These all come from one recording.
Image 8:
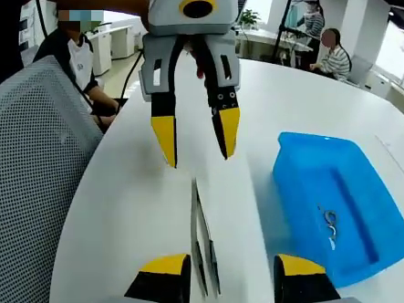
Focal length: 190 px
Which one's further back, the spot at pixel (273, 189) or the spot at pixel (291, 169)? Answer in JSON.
{"estimate": "spot at pixel (273, 189)"}
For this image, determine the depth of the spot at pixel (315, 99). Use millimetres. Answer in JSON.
{"estimate_mm": 438}
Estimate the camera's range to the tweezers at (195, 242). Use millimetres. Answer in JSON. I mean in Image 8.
{"estimate_mm": 157}
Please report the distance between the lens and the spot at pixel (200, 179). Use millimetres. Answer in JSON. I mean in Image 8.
{"estimate_mm": 213}
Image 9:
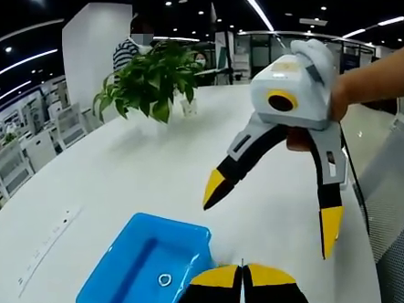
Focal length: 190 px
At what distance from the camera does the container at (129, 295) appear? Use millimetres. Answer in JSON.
{"estimate_mm": 189}
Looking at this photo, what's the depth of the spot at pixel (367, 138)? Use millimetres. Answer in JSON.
{"estimate_mm": 2114}
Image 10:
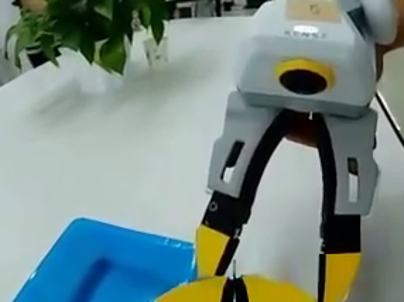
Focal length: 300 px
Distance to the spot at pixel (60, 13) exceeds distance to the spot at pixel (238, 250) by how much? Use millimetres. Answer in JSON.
{"estimate_mm": 240}
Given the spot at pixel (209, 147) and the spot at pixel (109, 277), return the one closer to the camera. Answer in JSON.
{"estimate": "spot at pixel (109, 277)"}
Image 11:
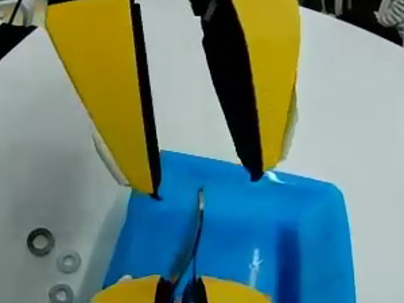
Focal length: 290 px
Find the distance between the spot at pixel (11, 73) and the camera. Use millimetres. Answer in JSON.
{"estimate_mm": 267}
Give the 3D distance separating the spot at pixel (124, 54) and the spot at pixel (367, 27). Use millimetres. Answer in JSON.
{"estimate_mm": 2136}
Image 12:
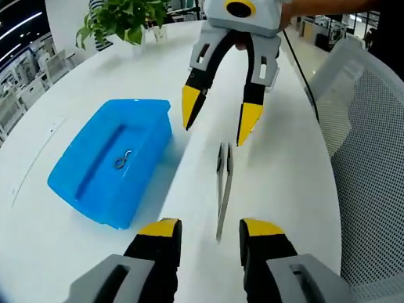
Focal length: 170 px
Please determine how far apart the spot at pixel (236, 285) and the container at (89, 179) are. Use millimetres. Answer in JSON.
{"estimate_mm": 225}
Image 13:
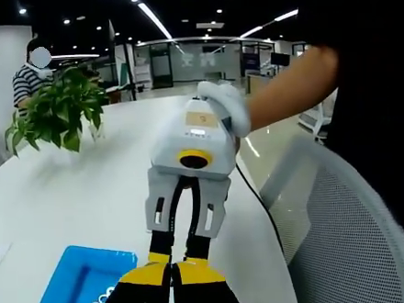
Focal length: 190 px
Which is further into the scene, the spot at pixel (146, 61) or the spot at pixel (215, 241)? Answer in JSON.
{"estimate": "spot at pixel (146, 61)"}
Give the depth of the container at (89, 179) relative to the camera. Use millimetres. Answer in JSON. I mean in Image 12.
{"estimate_mm": 197}
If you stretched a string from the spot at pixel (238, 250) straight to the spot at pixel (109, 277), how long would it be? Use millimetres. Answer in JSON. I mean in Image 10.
{"estimate_mm": 122}
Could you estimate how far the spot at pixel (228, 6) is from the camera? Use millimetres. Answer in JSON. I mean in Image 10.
{"estimate_mm": 5715}
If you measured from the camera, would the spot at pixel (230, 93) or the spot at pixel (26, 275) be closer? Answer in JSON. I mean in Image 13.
{"estimate": "spot at pixel (230, 93)"}
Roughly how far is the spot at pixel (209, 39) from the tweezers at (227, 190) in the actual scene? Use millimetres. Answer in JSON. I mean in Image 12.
{"estimate_mm": 172}
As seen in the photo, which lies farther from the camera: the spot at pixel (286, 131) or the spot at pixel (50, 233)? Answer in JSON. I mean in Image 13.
{"estimate": "spot at pixel (286, 131)"}
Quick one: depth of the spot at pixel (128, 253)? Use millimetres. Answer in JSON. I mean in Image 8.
{"estimate_mm": 144}
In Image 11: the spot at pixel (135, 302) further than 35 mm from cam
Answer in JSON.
{"estimate": true}
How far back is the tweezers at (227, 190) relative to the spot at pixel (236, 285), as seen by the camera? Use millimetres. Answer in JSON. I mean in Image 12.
{"estimate_mm": 66}
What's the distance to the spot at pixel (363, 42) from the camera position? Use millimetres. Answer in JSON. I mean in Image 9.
{"estimate_mm": 3666}
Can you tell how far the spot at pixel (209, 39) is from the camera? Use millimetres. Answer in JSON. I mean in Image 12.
{"estimate_mm": 155}
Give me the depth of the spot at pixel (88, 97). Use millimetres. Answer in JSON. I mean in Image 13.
{"estimate_mm": 540}
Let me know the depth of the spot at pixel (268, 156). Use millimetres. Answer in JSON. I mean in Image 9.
{"estimate_mm": 451}
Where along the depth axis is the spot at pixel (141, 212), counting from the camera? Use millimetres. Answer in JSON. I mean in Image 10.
{"estimate_mm": 323}
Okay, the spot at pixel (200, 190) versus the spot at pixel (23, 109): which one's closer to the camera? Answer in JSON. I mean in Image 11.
{"estimate": "spot at pixel (200, 190)"}
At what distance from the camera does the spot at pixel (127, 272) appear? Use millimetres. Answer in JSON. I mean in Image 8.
{"estimate_mm": 131}
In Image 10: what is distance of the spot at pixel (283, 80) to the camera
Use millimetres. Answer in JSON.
{"estimate_mm": 133}
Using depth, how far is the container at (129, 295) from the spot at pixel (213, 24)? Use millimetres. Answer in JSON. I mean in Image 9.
{"estimate_mm": 2024}
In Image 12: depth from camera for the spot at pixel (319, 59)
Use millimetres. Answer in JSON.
{"estimate_mm": 2585}
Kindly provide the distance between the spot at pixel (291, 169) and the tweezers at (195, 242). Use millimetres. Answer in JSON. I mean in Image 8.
{"estimate_mm": 112}
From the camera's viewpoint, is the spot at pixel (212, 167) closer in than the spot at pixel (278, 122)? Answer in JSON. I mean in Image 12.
{"estimate": true}
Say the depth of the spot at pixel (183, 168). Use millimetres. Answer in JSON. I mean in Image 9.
{"estimate_mm": 460}
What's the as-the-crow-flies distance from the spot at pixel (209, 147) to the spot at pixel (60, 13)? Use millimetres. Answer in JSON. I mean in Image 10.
{"estimate_mm": 411}
